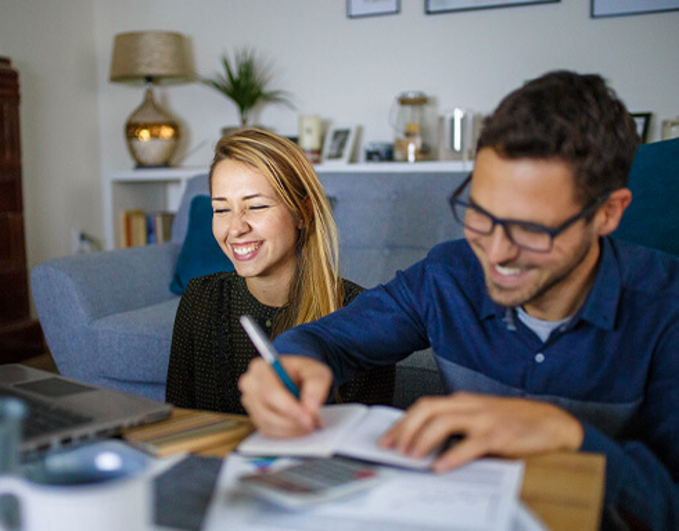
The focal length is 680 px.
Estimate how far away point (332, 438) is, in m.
0.67
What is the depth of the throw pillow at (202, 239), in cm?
249.6
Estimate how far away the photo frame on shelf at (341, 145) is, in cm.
329.9
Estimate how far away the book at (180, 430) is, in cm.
72.1
